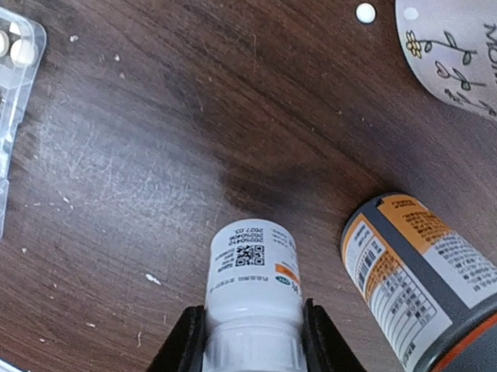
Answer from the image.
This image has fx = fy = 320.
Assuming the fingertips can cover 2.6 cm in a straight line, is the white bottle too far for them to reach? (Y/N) N.
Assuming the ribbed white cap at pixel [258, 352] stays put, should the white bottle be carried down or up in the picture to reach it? Down.
